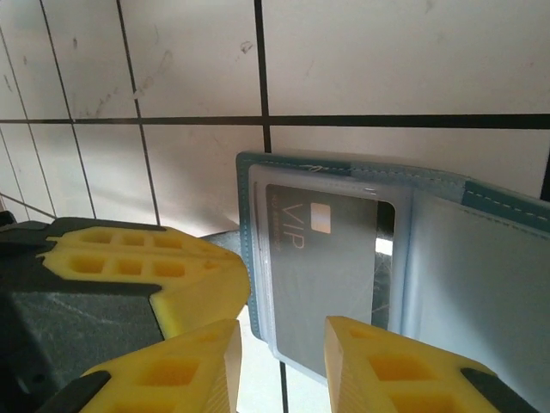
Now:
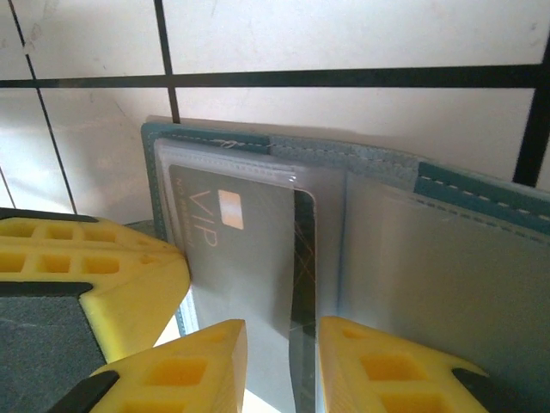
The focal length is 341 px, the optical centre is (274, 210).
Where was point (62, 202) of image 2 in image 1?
[148, 217]
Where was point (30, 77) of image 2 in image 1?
[135, 116]
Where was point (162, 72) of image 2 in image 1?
[259, 114]
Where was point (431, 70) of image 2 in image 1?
[476, 117]
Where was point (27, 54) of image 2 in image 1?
[136, 99]
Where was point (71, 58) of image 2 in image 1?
[177, 102]
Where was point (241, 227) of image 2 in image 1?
[329, 232]
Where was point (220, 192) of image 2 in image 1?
[312, 204]
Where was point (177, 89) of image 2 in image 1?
[271, 127]
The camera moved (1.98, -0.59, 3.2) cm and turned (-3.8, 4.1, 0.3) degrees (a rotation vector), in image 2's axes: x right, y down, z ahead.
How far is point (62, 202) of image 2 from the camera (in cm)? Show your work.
Same point in image 1: (148, 217)
Lens distortion: small
With the camera's turn undone = (148, 217) rotated by (3.8, -4.1, -0.3) degrees = (119, 195)
Shift in x = 119 − 62 = 57 px
Pixels from centre = 119 − 274 = -155 px
Depth = (focal length × move right − pixels from centre × move ahead) / shift = (341 × 1.98 − (-155) × 3.2) / 57 = (675.18 − (-496)) / 57 = 1171.18 / 57 = 20.5 cm
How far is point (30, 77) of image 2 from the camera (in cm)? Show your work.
Same point in image 1: (135, 116)
Lens distortion: small
With the camera's turn undone = (135, 116) rotated by (3.8, -4.1, -0.3) degrees = (102, 88)
Shift in x = 102 − 30 = 72 px
Pixels from centre = 102 − 274 = -172 px
Depth = (focal length × move right − pixels from centre × move ahead) / shift = (341 × 1.98 − (-172) × 3.2) / 72 = (675.18 − (-550.4)) / 72 = 1225.58 / 72 = 17.0 cm
